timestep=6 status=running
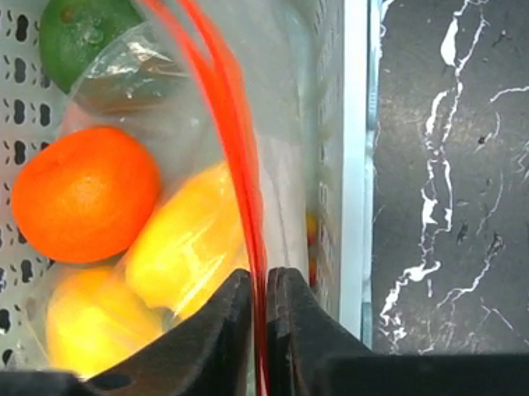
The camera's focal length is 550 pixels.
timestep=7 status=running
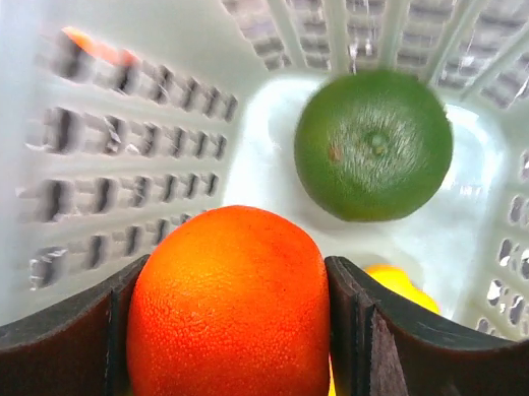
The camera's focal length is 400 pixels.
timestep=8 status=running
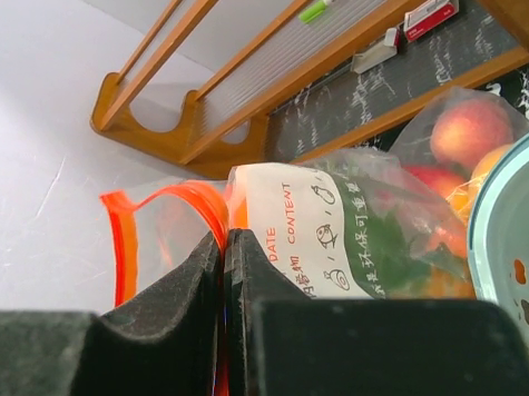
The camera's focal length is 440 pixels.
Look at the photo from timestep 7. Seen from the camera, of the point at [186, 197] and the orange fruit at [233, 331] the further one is the point at [186, 197].
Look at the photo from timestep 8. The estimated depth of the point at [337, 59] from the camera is 18.2 inches.
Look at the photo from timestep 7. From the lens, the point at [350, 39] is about 6.8 inches away.
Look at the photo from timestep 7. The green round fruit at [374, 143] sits 7.0 inches from the camera.
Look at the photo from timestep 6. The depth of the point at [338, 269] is 6.9 inches.
